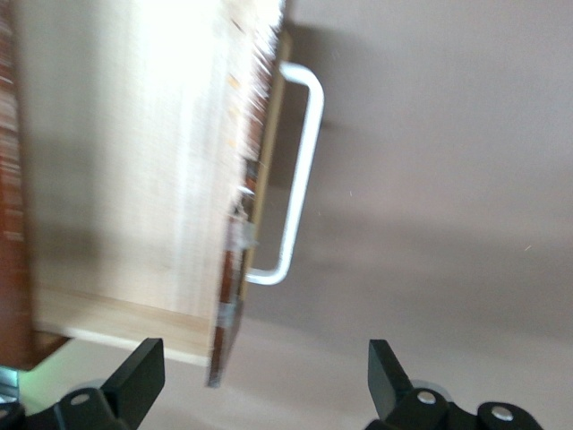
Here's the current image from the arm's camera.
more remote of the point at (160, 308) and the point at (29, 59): point at (160, 308)
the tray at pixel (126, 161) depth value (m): 0.297
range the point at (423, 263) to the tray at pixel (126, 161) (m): 0.333
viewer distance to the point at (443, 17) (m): 0.334
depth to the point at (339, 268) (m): 0.424
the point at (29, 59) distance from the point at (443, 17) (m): 0.361
